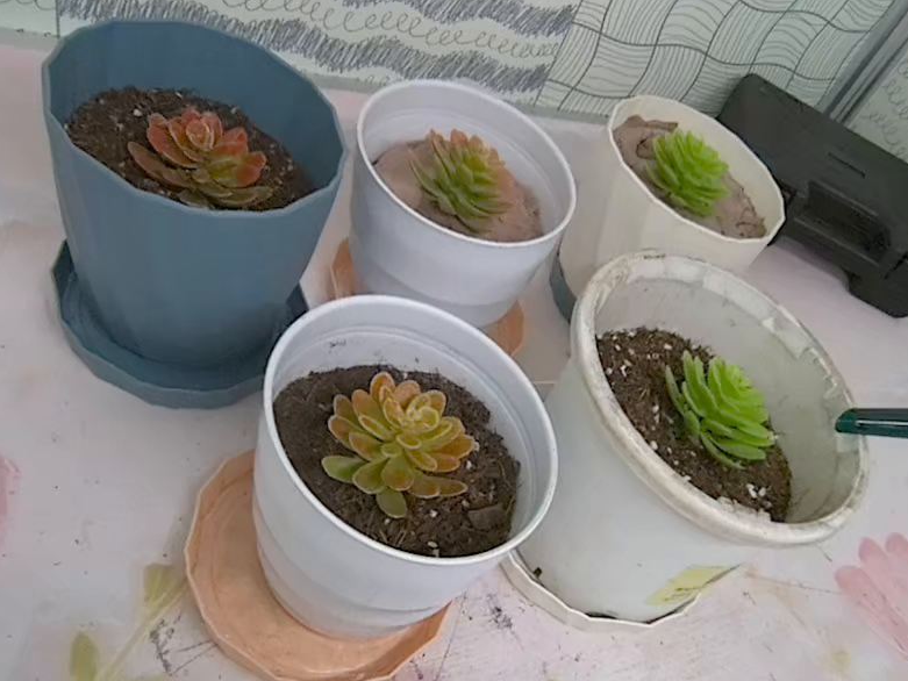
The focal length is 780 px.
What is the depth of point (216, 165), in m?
0.383
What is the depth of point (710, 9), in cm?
75.9
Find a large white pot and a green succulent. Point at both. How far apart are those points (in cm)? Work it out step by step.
Large white pot: pixel (636, 542), depth: about 37.7 cm
Green succulent: pixel (721, 406), depth: about 40.3 cm
Difference across the image: about 7.9 cm
Depth difference = 40.3 - 37.7 = 2.6 cm
Straight-line distance = sqrt(difference across the image^2 + depth difference^2) = sqrt(7.9^2 + 2.6^2) = 8.3 cm
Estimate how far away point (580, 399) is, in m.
0.360
